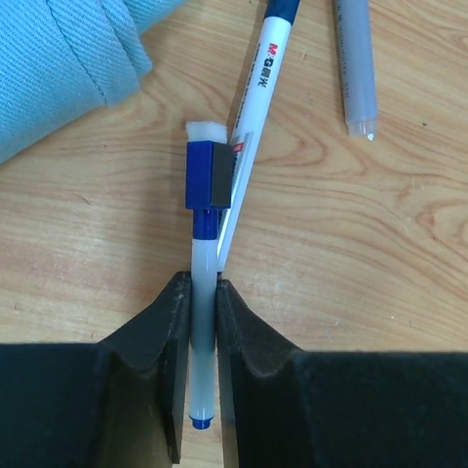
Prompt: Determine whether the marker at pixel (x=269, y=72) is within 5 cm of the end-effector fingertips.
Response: nope

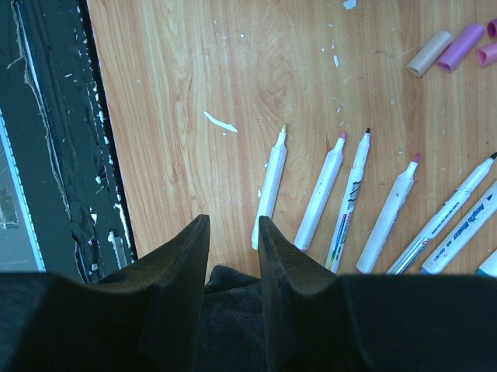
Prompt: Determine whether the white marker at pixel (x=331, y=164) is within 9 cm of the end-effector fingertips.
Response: nope

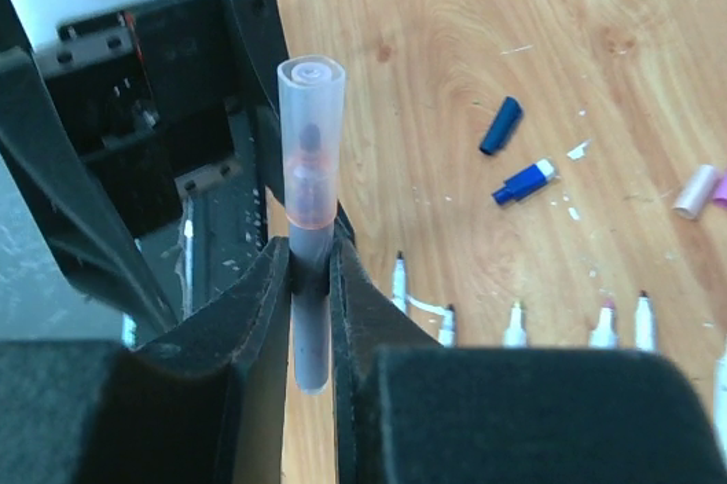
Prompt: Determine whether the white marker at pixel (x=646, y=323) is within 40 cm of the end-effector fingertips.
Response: yep

